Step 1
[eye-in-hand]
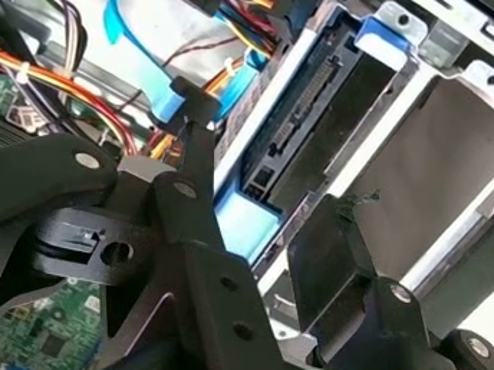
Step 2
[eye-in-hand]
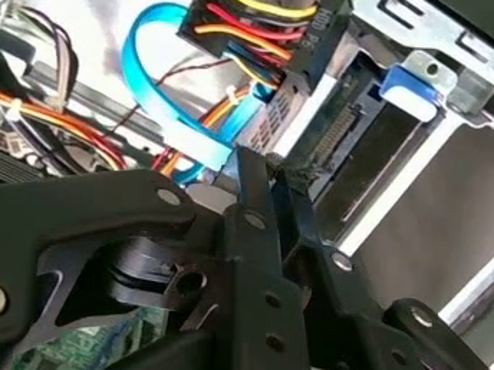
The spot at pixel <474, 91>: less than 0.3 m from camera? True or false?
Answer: True.
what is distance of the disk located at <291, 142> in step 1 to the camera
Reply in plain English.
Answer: Somewhere near 0.208 m.
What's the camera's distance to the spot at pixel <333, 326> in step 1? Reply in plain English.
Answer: Roughly 0.125 m.
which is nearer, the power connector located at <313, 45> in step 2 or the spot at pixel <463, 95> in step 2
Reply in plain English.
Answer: The power connector located at <313, 45> in step 2, I think.
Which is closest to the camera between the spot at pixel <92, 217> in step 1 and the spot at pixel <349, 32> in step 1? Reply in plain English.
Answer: The closer one is the spot at pixel <92, 217> in step 1.
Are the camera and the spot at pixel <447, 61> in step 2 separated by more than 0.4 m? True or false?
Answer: False.
